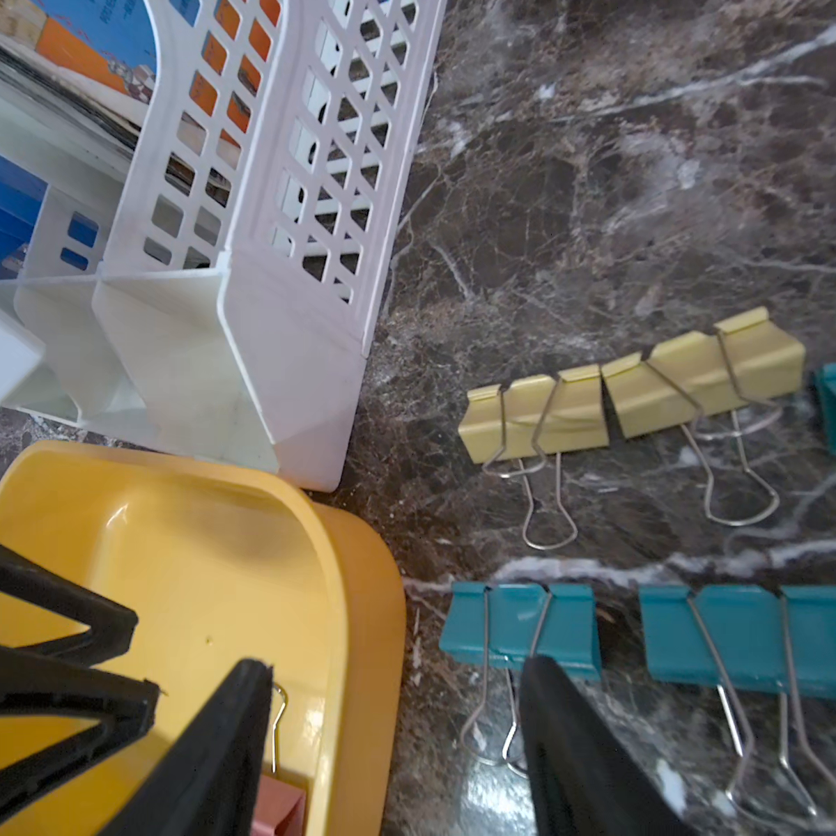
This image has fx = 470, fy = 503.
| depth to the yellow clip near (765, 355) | 14 centimeters |
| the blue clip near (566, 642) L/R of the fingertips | Right |
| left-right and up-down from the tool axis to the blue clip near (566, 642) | Right 6 centimeters, down 4 centimeters |
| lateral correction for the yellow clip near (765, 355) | Right |
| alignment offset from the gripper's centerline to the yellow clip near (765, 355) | Right 11 centimeters, up 4 centimeters |
